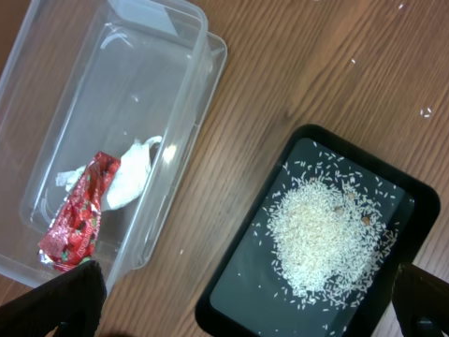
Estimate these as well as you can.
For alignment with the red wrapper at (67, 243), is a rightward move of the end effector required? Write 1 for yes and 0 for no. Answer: 0
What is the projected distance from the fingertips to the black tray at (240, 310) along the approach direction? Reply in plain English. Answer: Projected onto the approach axis, the distance from the fingertips to the black tray at (240, 310) comes to 20 cm.
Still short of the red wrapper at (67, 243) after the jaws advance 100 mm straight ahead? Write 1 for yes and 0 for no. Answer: 1
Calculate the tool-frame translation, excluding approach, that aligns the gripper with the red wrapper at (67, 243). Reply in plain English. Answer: The alignment correction needed for the red wrapper at (67, 243) in gripper coordinates is 20 cm left and 14 cm down.
